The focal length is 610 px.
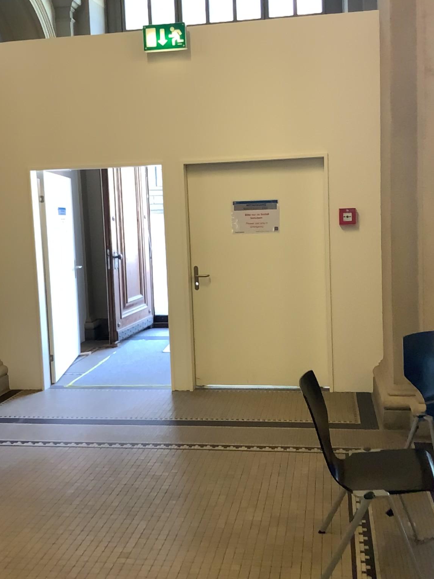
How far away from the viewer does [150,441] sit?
4243 millimetres

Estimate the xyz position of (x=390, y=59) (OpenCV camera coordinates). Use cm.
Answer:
(120, -159, 410)

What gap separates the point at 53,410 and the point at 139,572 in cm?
242

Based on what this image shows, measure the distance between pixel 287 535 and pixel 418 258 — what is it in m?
2.09

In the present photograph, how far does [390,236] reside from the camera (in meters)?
4.23

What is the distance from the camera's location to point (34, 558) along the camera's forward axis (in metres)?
2.87

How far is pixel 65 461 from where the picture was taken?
3.95 meters

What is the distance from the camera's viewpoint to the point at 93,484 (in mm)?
3612

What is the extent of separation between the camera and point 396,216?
4.18m

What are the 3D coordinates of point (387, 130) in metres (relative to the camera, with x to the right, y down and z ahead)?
(1.21, -1.12, 4.22)

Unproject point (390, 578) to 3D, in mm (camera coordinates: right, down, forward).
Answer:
(724, 1203, 2571)

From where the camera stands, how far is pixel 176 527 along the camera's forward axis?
10.1ft

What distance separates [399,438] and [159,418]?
5.78 ft

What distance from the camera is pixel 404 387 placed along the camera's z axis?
4.22 metres

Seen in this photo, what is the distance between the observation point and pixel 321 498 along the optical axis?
3327 mm

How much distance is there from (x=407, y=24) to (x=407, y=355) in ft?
7.18

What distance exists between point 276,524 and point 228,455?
91cm
